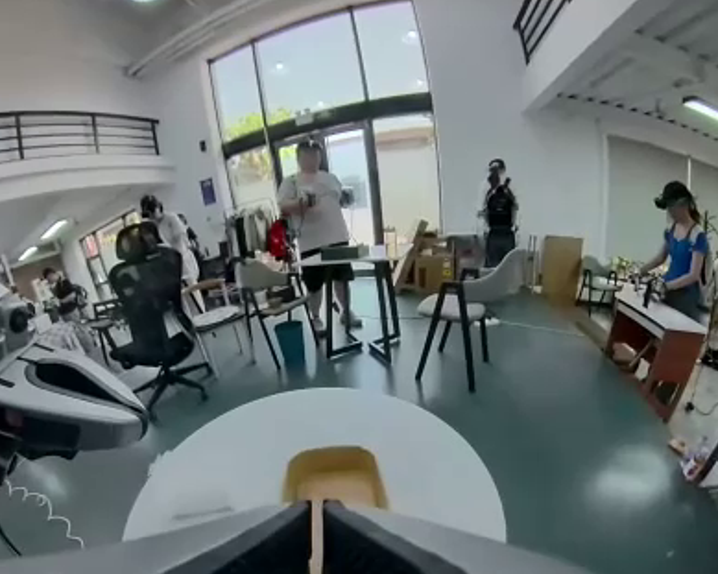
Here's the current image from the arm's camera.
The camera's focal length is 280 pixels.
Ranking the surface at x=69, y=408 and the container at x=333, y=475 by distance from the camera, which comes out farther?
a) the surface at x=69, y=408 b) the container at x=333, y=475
b) the container at x=333, y=475
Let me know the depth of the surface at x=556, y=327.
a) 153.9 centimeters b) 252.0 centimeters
b) 252.0 centimeters
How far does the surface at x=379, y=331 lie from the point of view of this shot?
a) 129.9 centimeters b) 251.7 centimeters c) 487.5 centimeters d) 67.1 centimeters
b) 251.7 centimeters
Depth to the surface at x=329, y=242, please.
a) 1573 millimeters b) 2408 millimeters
b) 2408 millimeters
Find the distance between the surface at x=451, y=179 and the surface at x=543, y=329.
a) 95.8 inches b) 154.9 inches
a) 95.8 inches
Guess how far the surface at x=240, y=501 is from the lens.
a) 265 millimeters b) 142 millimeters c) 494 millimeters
a) 265 millimeters
